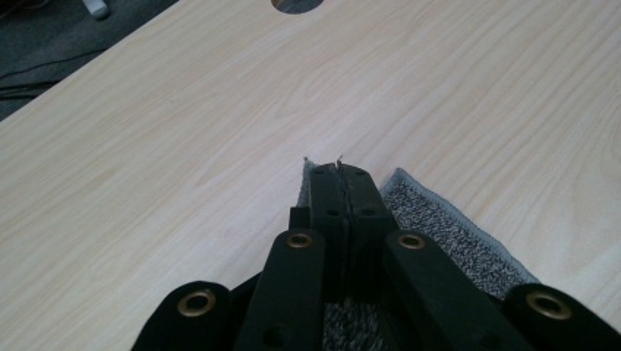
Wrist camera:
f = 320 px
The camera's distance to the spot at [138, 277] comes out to 196 mm.
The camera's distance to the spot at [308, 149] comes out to 218 mm.
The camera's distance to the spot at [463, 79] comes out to 225 mm.
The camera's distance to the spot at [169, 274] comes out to 194 mm.
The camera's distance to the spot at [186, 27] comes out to 281 mm.
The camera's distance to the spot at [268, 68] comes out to 251 mm.
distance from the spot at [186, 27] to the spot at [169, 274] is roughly 213 mm
